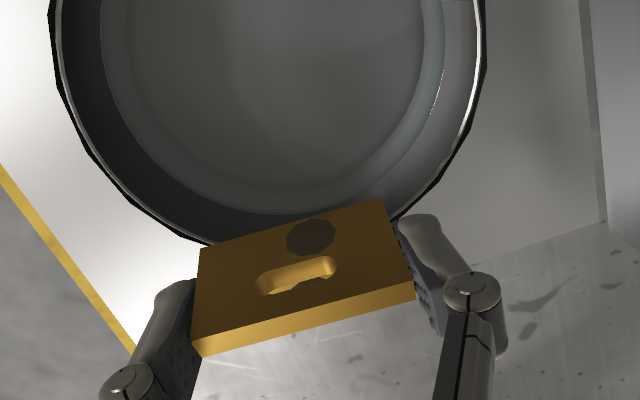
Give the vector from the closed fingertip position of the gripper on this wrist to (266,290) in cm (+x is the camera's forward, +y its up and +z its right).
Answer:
(0.5, -0.1, -1.0)

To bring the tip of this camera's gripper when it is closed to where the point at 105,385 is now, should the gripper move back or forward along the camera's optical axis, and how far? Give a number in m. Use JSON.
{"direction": "back", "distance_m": 0.027}

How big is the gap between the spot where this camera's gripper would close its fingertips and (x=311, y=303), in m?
0.012

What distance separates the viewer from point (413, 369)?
0.498m

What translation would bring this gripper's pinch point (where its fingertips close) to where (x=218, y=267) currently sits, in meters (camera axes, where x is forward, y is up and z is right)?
(0.008, 0.005, -0.025)

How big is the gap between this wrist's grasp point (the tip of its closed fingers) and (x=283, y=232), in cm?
2.1

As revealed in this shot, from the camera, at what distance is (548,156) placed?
21.0 centimetres

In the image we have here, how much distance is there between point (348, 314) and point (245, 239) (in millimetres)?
43

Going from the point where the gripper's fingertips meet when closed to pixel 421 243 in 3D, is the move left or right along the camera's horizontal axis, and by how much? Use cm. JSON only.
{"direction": "right", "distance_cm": 3.2}

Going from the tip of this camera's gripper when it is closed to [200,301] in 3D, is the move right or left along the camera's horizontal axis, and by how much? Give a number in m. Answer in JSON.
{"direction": "left", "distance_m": 0.028}

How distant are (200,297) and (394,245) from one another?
5.7 centimetres

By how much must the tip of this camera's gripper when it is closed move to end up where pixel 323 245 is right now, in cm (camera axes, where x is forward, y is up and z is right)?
(0.3, 1.2, 0.6)

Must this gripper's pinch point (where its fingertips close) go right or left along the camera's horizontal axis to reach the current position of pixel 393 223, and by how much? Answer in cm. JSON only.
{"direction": "right", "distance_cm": 2.7}

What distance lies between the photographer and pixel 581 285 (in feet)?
1.520

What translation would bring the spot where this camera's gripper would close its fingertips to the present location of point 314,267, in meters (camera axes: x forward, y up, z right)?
(0.003, 0.006, 0.004)

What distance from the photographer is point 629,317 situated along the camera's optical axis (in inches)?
19.18

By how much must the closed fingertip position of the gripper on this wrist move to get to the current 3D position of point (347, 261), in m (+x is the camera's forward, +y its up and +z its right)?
(-0.003, 0.009, 0.013)

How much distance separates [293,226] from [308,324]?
0.033 metres

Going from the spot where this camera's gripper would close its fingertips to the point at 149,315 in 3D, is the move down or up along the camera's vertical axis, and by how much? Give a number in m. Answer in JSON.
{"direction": "down", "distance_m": 0.035}

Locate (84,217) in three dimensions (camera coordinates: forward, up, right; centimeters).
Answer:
(20.6, -0.8, -10.9)
